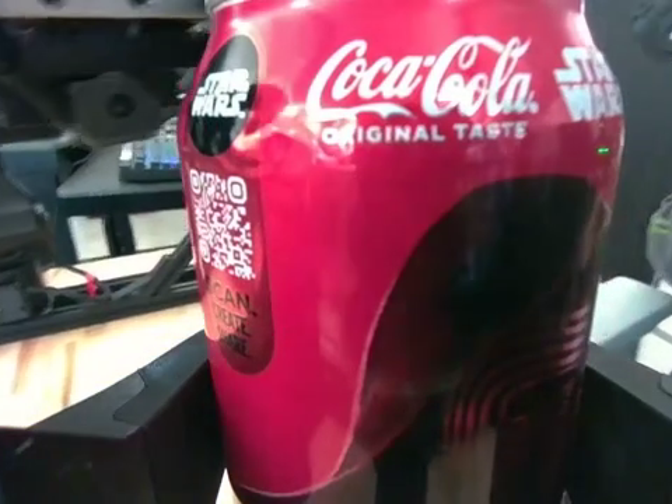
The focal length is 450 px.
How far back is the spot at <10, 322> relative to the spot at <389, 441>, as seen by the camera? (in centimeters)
42.1
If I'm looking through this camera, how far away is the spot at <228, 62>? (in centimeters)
6.2
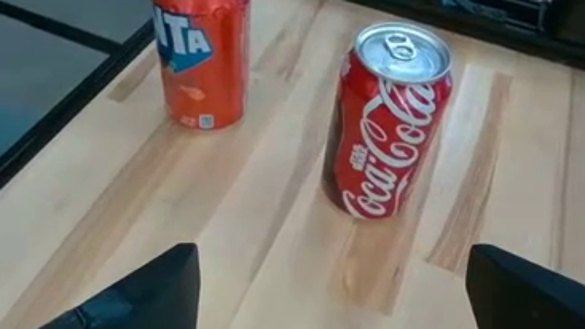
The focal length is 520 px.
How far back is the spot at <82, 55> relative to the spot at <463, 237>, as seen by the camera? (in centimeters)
150.6
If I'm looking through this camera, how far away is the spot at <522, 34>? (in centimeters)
50.7
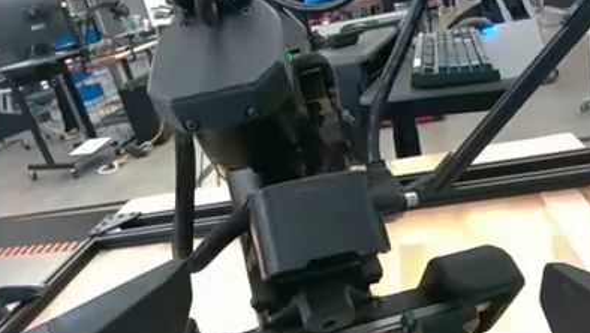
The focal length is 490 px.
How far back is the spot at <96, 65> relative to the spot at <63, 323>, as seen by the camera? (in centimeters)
446.4
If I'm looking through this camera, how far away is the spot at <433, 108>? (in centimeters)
87.2
